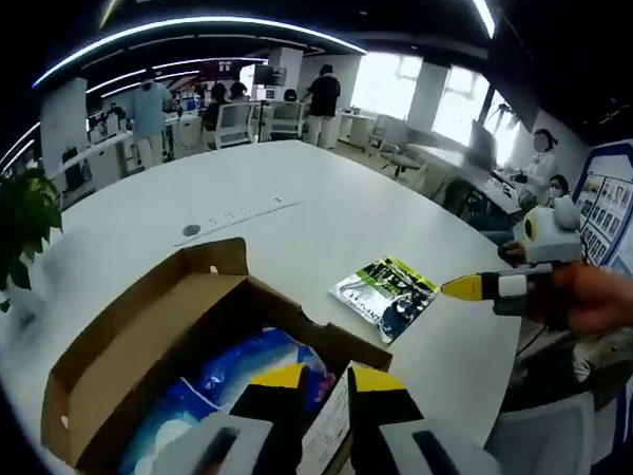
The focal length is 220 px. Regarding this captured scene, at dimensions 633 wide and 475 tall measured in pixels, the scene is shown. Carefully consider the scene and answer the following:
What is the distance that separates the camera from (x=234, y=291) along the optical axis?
192 millimetres

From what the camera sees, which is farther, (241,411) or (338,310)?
(338,310)

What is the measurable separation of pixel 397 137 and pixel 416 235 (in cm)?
353.2

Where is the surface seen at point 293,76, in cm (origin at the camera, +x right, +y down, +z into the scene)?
(-60.4, -396.8, 438.8)

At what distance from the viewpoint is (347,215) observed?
50.6 centimetres

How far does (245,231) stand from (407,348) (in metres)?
0.341

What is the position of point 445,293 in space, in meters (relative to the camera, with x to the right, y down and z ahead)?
(0.141, 0.059, 0.208)

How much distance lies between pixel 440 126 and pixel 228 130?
3.555 meters

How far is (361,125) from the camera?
3958 millimetres

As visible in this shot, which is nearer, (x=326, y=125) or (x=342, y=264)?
(x=342, y=264)

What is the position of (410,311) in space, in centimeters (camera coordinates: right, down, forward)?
(14.1, 10.9, 29.7)

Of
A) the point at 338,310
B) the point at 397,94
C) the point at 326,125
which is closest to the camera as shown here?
the point at 338,310

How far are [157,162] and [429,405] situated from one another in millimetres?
2913

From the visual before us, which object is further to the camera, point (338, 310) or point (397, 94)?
point (397, 94)

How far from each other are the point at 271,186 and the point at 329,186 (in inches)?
6.49

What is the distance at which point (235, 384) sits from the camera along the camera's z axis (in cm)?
14.6

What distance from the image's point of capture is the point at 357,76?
12.789 feet

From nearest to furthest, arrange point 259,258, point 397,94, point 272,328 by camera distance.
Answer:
point 272,328, point 259,258, point 397,94

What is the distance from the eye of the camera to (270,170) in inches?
26.96

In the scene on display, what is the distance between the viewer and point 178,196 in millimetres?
500

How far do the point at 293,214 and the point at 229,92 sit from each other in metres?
2.613

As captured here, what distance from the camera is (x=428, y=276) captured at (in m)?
0.373

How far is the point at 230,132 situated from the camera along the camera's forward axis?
2217mm
